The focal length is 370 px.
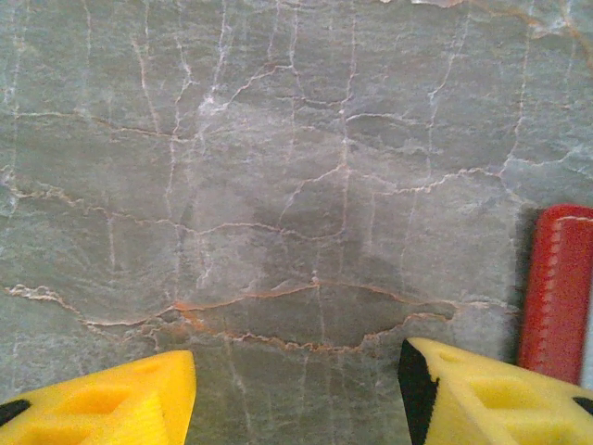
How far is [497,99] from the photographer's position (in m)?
0.095

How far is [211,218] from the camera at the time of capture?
0.317 feet

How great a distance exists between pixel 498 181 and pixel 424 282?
33 millimetres

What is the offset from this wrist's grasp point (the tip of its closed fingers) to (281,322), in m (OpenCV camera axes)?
(-0.004, -0.009, 0.002)

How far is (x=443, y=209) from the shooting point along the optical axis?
95mm

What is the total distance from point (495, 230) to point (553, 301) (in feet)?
0.073

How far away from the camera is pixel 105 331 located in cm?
9.7

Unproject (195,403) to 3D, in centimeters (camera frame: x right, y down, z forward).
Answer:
(-2.5, 4.8, 9.6)

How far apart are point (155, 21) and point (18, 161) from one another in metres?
0.053

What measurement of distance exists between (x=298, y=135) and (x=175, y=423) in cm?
7.4

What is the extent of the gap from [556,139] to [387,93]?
4.6 cm

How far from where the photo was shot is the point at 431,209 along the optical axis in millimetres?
95

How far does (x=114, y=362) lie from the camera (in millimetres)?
97

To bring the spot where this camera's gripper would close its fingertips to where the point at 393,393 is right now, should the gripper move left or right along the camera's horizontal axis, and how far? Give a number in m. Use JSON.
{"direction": "right", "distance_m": 0.025}

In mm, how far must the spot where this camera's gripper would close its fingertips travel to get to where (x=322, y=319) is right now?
12

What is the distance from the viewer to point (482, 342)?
0.094 meters

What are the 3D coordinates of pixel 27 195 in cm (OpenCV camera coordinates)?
(-7.2, -0.8, 9.8)

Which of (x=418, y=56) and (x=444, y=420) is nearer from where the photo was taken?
(x=444, y=420)

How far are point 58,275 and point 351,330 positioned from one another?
8.0 centimetres

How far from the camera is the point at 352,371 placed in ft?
0.312

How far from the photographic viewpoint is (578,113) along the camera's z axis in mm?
94

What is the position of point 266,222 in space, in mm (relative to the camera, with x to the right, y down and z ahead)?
(-7, 0, 96)

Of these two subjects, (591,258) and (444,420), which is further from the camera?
(591,258)

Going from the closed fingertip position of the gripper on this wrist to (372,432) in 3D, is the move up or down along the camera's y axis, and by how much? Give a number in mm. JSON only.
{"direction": "down", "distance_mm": 20}

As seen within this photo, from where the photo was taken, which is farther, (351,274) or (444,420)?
(351,274)
